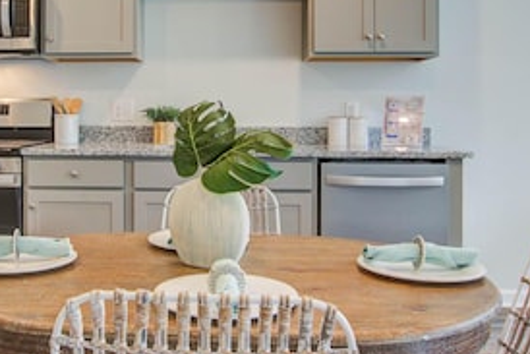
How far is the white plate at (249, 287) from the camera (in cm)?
125.4
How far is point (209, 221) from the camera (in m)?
1.392
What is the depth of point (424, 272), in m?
1.354
